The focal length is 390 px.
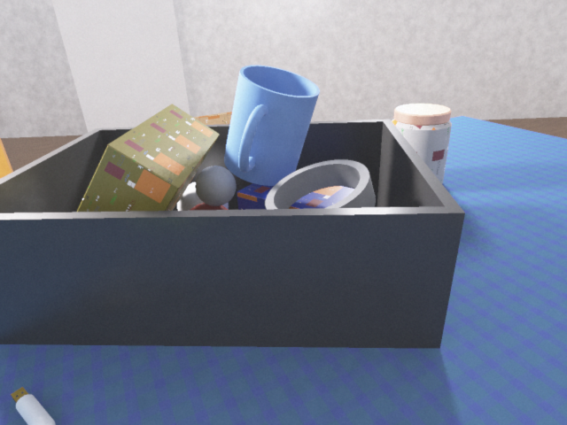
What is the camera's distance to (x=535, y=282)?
37.3 centimetres

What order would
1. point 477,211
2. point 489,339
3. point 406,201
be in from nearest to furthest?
point 489,339 → point 406,201 → point 477,211

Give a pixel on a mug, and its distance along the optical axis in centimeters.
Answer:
[275, 125], 36.2 centimeters

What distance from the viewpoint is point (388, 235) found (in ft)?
0.86

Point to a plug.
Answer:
[31,408]

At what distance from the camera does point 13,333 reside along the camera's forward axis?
324mm

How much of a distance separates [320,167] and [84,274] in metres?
0.21

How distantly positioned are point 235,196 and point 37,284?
0.904ft

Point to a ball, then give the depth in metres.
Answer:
[215, 186], 0.389 metres

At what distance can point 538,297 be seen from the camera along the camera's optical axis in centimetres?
35.4

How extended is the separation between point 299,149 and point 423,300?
19.2 centimetres

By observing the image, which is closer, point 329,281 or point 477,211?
point 329,281

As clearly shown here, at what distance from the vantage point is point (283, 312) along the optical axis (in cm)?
29.8

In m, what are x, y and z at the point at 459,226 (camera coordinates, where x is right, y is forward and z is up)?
(0.116, 0.256, -0.009)

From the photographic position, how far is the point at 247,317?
0.30 m

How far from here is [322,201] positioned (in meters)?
0.37

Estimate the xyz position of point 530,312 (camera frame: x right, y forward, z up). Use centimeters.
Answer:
(21.5, 33.8, -8.7)

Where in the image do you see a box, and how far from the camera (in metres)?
(150, 165), 0.293 metres

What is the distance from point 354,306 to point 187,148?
0.660ft

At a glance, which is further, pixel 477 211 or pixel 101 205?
pixel 477 211

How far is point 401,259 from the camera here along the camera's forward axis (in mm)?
271
